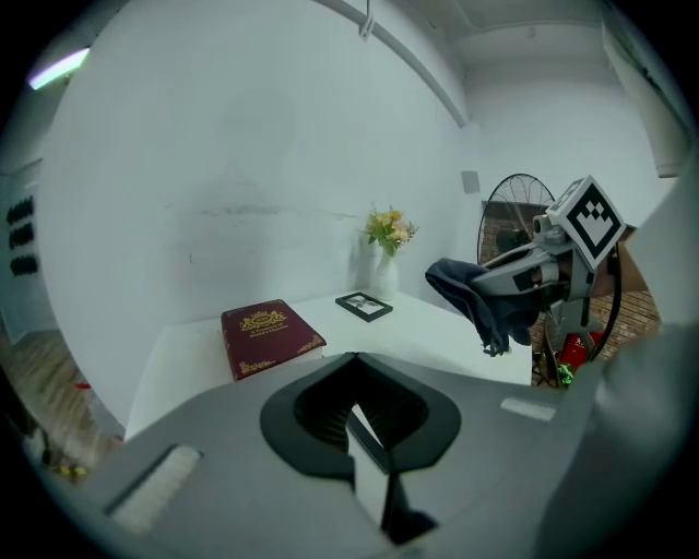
1. From where this photo was taken, how far away is the point at (322, 159)?
(A) 45 centimetres
(B) 21 centimetres
(C) 9 centimetres
A
2. From where this photo was taken, how far away is the cloth at (480, 301)?
(A) 16 centimetres
(B) 9 centimetres
A
3. From where this photo was taken, how far away is the point at (443, 207)?
(A) 104 centimetres
(B) 170 centimetres
A
4. From where this photo was taken, how far away is the point at (324, 275)?
(A) 241 centimetres
(B) 117 centimetres
(C) 27 centimetres
(D) 56 centimetres
D
5. From where this photo was taken, how far away is the point at (287, 384)?
(A) 3 centimetres
(B) 29 centimetres
(C) 6 centimetres
(D) 14 centimetres
C
6. From where this photo was taken, how far away is the point at (390, 239)?
(A) 50 centimetres
(B) 28 centimetres
(C) 151 centimetres
(D) 87 centimetres
A
7. I'd like the distance from the camera to the point at (459, 222).
(A) 214 centimetres
(B) 76 centimetres
(C) 45 centimetres
(D) 127 centimetres
D
8. Estimate the distance that separates the point at (287, 384) and the cloth at (480, 301).
(A) 20 centimetres
(B) 37 centimetres
(C) 129 centimetres
(D) 70 centimetres
A
